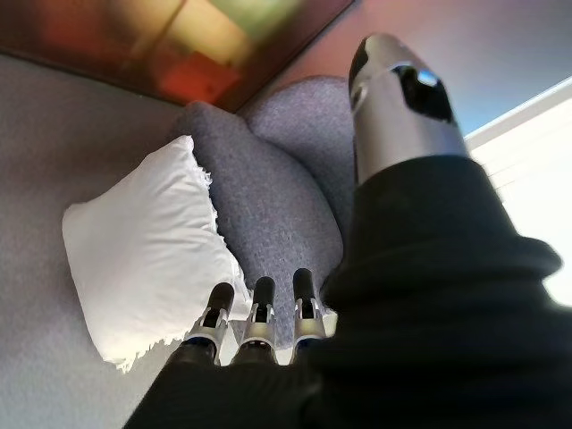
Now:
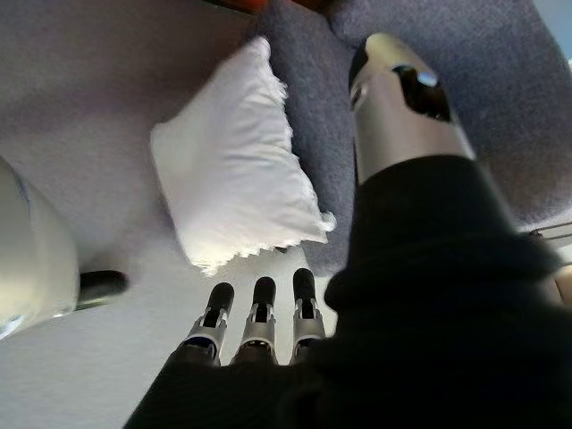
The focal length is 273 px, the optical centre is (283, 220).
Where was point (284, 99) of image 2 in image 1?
[208, 185]
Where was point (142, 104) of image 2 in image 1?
[55, 185]
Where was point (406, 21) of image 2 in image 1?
[308, 125]
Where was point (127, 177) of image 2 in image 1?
[28, 264]
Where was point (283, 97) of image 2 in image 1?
[207, 184]
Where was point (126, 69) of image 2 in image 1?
[40, 151]
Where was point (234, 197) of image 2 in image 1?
[157, 280]
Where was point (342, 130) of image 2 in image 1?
[263, 211]
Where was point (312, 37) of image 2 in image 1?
[232, 135]
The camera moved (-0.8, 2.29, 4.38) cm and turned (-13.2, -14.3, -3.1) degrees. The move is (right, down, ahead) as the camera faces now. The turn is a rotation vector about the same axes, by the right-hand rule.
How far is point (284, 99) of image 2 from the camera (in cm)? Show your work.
Same point in image 1: (208, 185)
Lens distortion: small
Without the rotation = (208, 185) rotated by (13.2, 14.3, 3.1) degrees = (280, 118)
Shift in y = 118 − 99 = 19 px
Pixels from centre = 118 − 220 = -102 px
Depth = (focal length × move down − pixels from centre × move ahead) / shift = (273 × 2.29 − (-102) × 4.38) / 19 = (625.17 − (-446.76)) / 19 = 1071.93 / 19 = 56.4 cm
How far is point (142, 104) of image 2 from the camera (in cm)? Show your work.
Same point in image 1: (55, 185)
Lens distortion: small
Without the rotation = (55, 185) rotated by (13.2, 14.3, 3.1) degrees = (147, 119)
Shift in y = 119 − 104 = 15 px
Pixels from centre = 119 − 220 = -101 px
Depth = (focal length × move down − pixels from centre × move ahead) / shift = (273 × 2.29 − (-101) × 4.38) / 15 = (625.17 − (-442.38)) / 15 = 1067.55 / 15 = 71.2 cm
